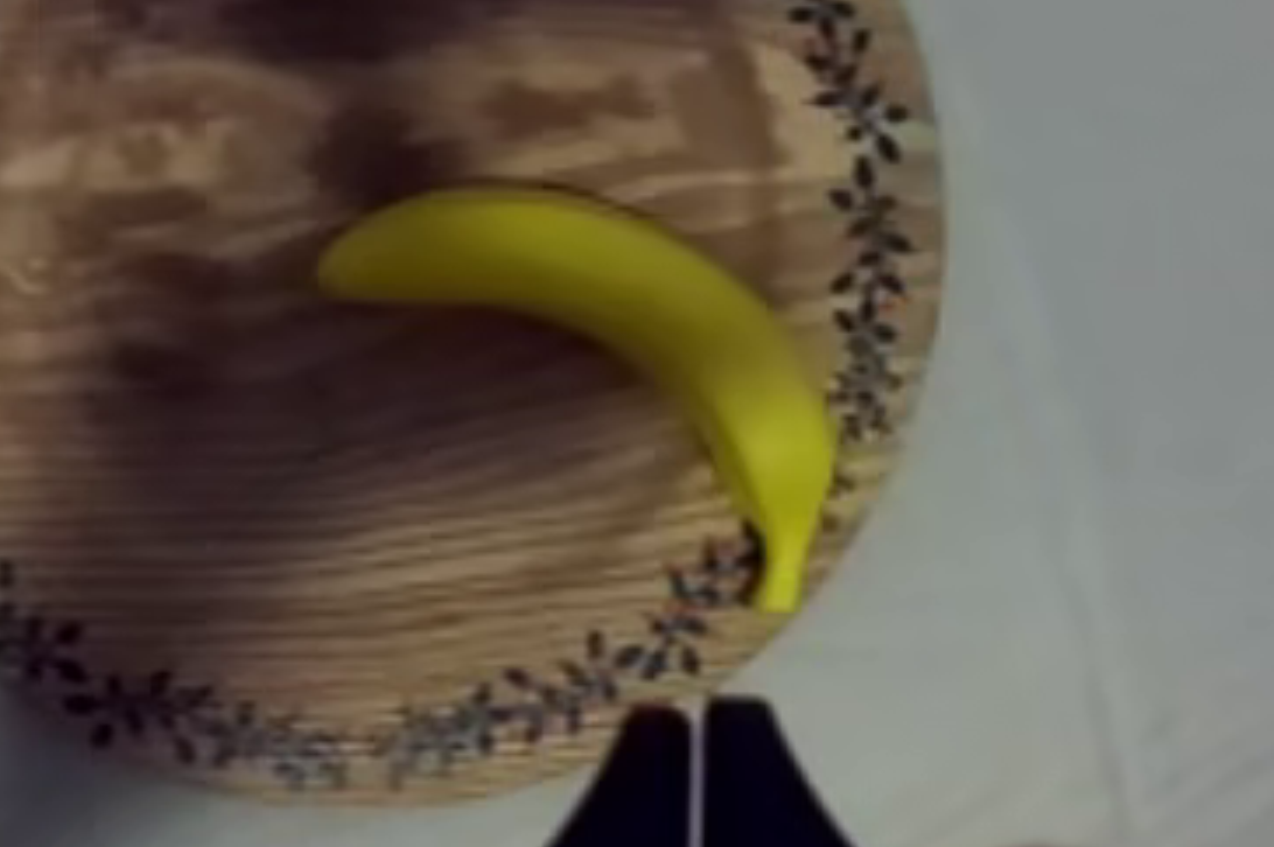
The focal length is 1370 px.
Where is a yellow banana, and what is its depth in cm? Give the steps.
Pixel: (544, 253)
Endpoints: (415, 199), (824, 499)
Span in the image = sqrt((824 - 415)^2 + (499 - 199)^2) = 507 px
Actual span ≈ 12.5 cm
Depth = focal length * actual span / span in the image = 1370 * 12.5 / 507 = 33.8 cm
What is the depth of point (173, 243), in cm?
31.4
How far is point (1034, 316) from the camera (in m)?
0.396
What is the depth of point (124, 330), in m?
0.312
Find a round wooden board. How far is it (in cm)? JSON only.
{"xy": [323, 537], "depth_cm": 33.3}
